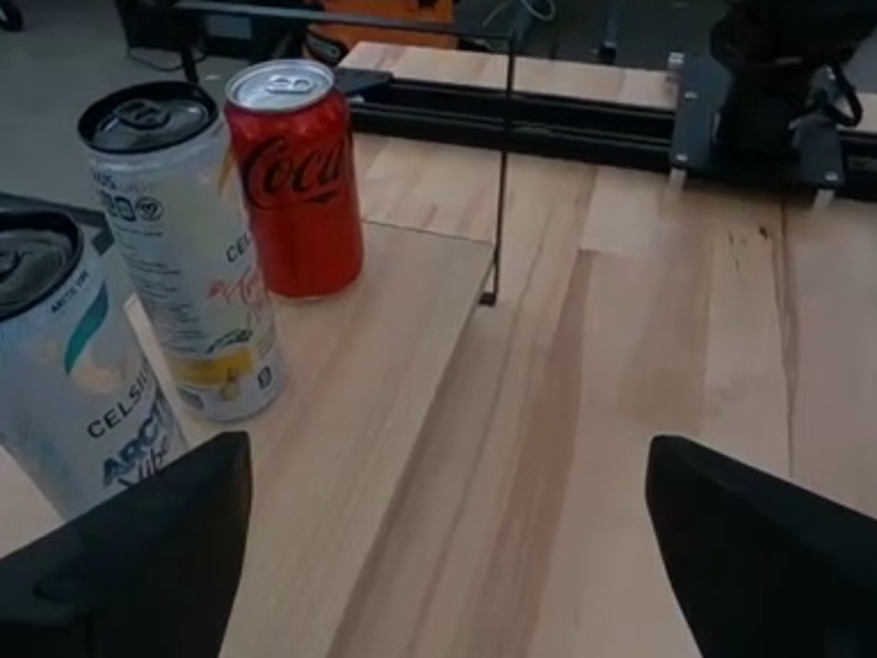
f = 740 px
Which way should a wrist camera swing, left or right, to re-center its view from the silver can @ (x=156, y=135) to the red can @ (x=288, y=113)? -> right
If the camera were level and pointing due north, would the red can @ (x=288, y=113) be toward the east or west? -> west
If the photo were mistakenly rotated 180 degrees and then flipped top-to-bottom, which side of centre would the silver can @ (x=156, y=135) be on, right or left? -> right
